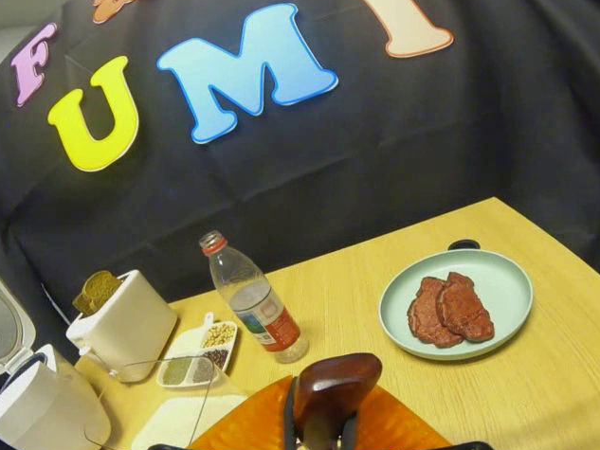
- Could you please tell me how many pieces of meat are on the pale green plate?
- There are two pieces of meat on the plate.
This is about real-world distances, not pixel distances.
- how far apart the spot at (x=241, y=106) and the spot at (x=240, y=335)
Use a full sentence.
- The spot at (x=241, y=106) and the spot at (x=240, y=335) sit about 52.4 cm from each other.
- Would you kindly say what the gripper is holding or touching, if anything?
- The gripper appears to be holding a glossy, dark reddish-brown object with a rounded end between its orange fingers.
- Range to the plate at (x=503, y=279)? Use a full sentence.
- The plate at (x=503, y=279) sits 32.3 cm from the camera.
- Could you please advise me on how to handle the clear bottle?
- Please grip the bottle gently around its middle and keep it upright, as squeezing too hard could crush it or make it slip.
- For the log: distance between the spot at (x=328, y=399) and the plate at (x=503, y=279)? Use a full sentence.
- The vector from the spot at (x=328, y=399) to the plate at (x=503, y=279) has a length of 35.1 cm.
